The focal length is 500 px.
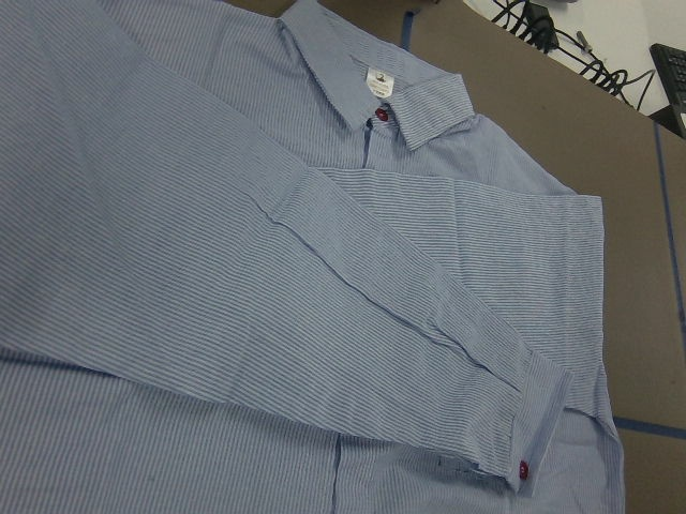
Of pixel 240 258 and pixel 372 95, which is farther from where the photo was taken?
pixel 372 95

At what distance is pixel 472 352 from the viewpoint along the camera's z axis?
0.39 meters

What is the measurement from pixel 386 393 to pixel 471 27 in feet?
1.28

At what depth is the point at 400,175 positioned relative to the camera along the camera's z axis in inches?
16.04

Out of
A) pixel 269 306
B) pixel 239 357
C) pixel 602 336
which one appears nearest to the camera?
pixel 239 357

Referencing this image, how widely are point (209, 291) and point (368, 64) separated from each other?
0.25 m

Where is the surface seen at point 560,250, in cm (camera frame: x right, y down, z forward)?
(21.1, -1.0, 48.7)

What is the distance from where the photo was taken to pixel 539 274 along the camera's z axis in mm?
462

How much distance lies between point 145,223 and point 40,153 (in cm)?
6.8

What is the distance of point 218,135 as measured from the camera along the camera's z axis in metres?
0.34

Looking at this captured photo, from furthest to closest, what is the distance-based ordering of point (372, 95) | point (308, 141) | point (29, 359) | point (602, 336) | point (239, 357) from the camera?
point (602, 336) > point (372, 95) > point (308, 141) > point (239, 357) > point (29, 359)

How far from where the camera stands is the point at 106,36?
1.053 ft

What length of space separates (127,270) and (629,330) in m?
0.48

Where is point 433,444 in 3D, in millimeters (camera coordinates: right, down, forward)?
(61, 126, 339)

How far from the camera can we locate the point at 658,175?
631 millimetres

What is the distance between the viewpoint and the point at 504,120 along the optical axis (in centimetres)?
50.5

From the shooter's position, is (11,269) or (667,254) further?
(667,254)

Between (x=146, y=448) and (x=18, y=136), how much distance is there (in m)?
0.19

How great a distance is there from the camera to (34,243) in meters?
0.27

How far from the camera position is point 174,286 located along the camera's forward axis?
0.973 feet

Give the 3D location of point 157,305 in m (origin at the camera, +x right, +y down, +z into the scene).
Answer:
(-0.108, 0.027, 0.289)

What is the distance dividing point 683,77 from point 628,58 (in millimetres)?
144

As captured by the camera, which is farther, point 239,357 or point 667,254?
point 667,254
